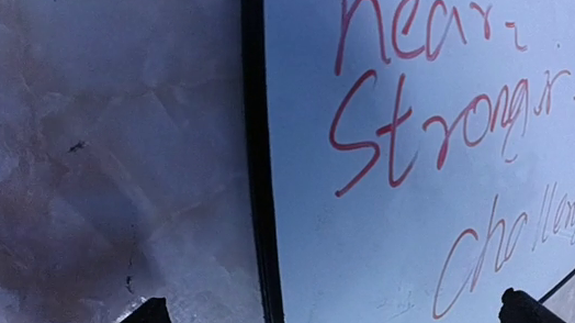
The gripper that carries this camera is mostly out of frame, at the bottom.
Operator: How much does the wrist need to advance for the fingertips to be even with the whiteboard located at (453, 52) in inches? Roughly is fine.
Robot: 4 in
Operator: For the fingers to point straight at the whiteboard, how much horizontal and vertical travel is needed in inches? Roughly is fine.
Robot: 2 in to the right; 2 in up
